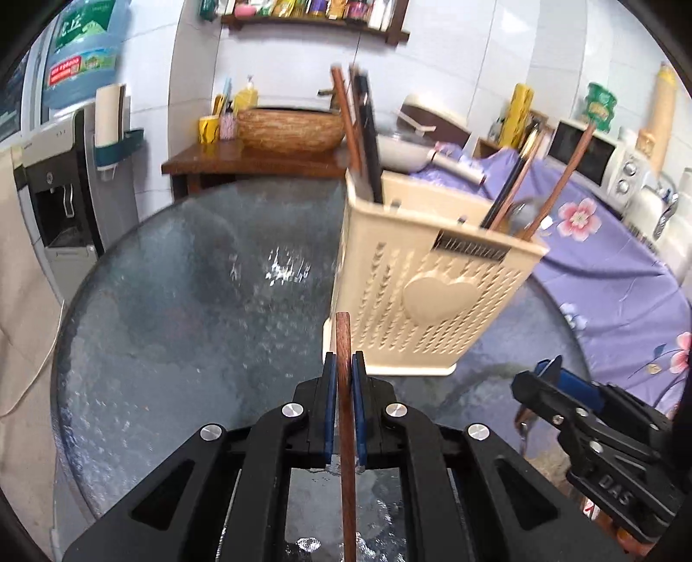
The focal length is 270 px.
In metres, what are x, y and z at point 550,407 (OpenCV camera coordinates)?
(0.103, 0.059, 0.094)

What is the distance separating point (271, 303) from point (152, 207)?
826 mm

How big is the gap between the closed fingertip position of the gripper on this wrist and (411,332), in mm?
83

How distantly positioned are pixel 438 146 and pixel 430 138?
7.4 centimetres

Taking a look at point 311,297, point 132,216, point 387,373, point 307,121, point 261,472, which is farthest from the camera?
point 132,216

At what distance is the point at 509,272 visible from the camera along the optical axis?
153mm

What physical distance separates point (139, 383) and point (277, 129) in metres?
0.71

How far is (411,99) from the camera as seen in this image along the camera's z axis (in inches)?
32.05

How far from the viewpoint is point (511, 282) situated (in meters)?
0.16

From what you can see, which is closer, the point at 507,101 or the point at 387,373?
the point at 387,373

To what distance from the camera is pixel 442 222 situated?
12.9cm

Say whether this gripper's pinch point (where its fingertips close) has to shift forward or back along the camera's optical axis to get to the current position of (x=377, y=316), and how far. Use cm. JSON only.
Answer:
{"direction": "forward", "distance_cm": 4.9}

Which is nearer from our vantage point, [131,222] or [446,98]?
[131,222]

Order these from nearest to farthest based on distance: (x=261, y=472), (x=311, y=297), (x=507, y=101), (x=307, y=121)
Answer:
(x=261, y=472)
(x=311, y=297)
(x=307, y=121)
(x=507, y=101)

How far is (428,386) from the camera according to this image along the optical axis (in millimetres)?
232

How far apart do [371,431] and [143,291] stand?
306 millimetres

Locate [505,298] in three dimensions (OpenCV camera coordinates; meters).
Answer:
(0.118, 0.006, 0.170)

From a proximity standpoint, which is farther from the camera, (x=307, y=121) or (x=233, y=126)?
(x=233, y=126)

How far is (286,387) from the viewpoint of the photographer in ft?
0.69

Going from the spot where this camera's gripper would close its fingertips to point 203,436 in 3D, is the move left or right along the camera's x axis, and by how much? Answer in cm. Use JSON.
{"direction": "left", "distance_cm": 4.3}

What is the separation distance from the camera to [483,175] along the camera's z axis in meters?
0.67

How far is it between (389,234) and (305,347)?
15.0 centimetres

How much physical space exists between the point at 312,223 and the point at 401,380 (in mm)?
290

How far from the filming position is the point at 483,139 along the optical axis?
1048 millimetres

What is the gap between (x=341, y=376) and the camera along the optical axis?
11.9 cm

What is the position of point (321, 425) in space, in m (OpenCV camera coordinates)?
(-0.007, 0.042, 0.076)

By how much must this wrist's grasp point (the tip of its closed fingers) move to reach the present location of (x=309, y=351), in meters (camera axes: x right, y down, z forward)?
(-0.034, 0.022, 0.111)
